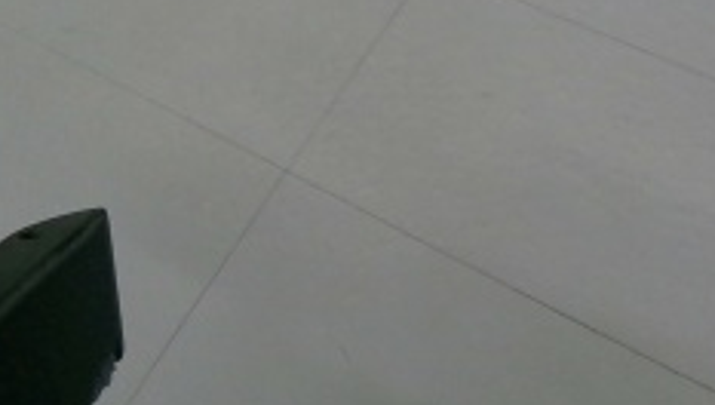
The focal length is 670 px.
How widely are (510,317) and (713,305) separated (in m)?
0.06

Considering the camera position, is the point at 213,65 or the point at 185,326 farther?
the point at 213,65

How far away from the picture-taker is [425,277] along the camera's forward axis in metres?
0.19

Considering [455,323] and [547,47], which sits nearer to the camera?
[455,323]

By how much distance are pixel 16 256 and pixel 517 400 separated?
0.442 ft

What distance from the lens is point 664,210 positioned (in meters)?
0.19

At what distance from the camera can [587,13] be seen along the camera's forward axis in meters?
0.22

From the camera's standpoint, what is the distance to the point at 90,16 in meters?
0.23

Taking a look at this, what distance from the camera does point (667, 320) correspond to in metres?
0.18

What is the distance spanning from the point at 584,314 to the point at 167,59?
0.15 m

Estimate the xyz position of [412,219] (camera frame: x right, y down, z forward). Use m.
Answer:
(0.016, 0.005, 0.197)

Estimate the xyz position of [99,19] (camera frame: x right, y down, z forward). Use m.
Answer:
(-0.089, -0.063, 0.232)

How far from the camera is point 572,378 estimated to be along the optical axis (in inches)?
6.95

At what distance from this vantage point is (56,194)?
206mm

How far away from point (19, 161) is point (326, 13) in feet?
0.36

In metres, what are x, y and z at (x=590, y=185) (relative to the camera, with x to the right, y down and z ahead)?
(0.070, -0.005, 0.198)

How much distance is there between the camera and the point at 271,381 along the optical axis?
0.593 feet

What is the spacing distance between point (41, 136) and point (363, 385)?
0.425ft

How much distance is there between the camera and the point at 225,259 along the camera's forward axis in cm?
19.5

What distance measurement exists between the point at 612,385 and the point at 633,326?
17 mm
